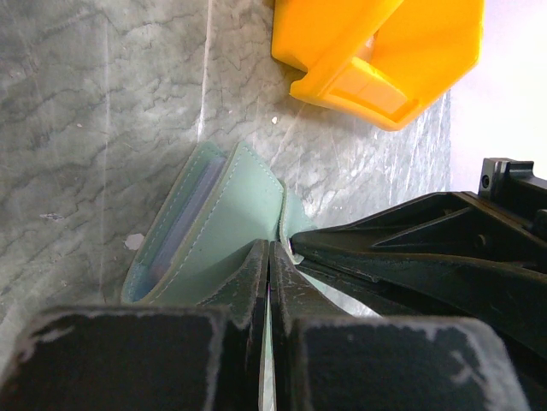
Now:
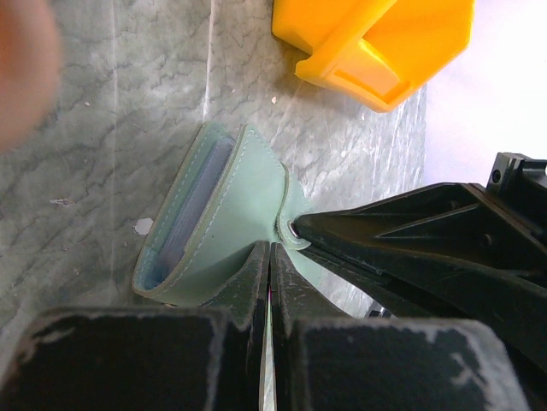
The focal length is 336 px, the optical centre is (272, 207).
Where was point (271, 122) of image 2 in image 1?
[271, 141]
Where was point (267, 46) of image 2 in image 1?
[267, 69]
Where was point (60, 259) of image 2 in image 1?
[48, 270]
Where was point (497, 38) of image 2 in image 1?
[525, 54]
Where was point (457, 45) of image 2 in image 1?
[466, 62]
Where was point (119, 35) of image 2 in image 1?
[112, 62]
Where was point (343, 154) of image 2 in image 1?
[353, 173]
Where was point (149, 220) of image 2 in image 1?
[140, 236]
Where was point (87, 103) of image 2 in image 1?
[79, 124]
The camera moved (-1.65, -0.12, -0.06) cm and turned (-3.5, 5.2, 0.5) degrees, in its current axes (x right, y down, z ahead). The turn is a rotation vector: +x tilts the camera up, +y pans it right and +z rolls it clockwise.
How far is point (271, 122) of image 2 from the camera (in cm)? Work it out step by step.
Same point in image 1: (271, 141)
Lens distortion: small
With the camera's turn undone = (271, 141) rotated by (3.5, -5.2, -0.5) degrees = (239, 119)
Parallax in x = 239 - 271 = -32 px
Pixels from centre = 239 - 272 = -33 px
Depth = (focal length * move right - pixels from centre * move ahead) / parallax = (336 * (-1.65) - (-33) * (-0.06)) / (-32) = (-554.4 - 1.98) / (-32) = -556.38 / (-32) = 17.4 cm
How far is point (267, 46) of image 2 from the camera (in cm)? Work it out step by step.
Same point in image 1: (267, 69)
Lens distortion: small
With the camera's turn undone = (267, 69) rotated by (3.5, -5.2, -0.5) degrees = (234, 44)
Parallax in x = 234 - 267 = -33 px
Pixels from centre = 234 - 272 = -38 px
Depth = (focal length * move right - pixels from centre * move ahead) / parallax = (336 * (-1.65) - (-38) * (-0.06)) / (-33) = (-554.4 - 2.28) / (-33) = -556.68 / (-33) = 16.9 cm
